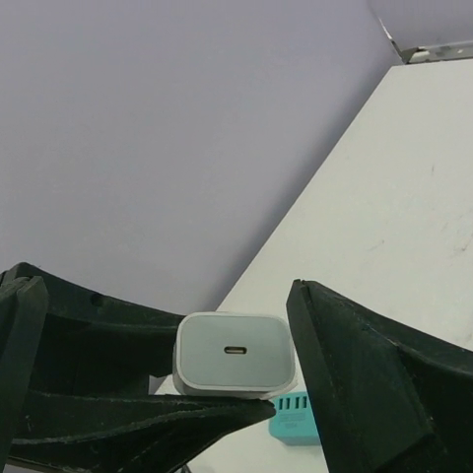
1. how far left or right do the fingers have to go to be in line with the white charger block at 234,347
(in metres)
Right: 0.025m.
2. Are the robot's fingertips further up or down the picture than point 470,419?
Up.
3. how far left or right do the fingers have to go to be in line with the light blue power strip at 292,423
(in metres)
Right: 0.133m.
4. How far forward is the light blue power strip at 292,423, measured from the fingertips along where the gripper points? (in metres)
0.061m.
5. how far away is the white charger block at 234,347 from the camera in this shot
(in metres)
0.155m.
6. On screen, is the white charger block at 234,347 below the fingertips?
Yes.
